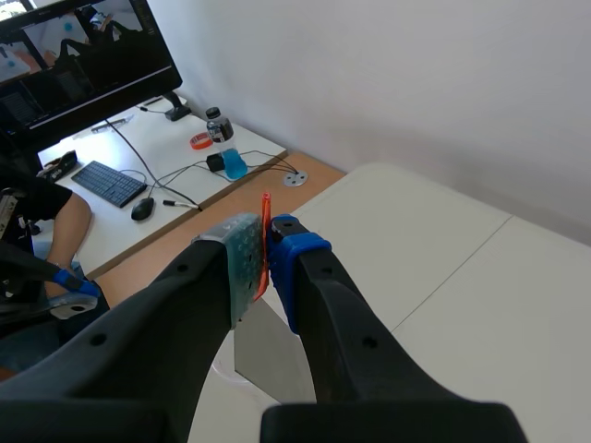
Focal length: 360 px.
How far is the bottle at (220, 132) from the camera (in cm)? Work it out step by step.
True span ≈ 22.4 cm
Edges: (211, 108), (239, 177)
Span in pixels = √((239 − 211)² + (177 − 108)²) = 74 px
Depth = focal length × true span / span in pixels = 360 × 22.4 / 74 = 109.0 cm
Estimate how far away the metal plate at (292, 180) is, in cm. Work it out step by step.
True span ≈ 7.2 cm
Edges: (283, 181), (307, 177)
Span in pixels = √((307 − 283)² + (181 − 177)²) = 24 px
Depth = focal length × true span / span in pixels = 360 × 7.2 / 24 = 108.0 cm
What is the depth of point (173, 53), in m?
1.531
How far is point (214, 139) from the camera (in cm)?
104.9
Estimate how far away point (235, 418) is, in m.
0.403
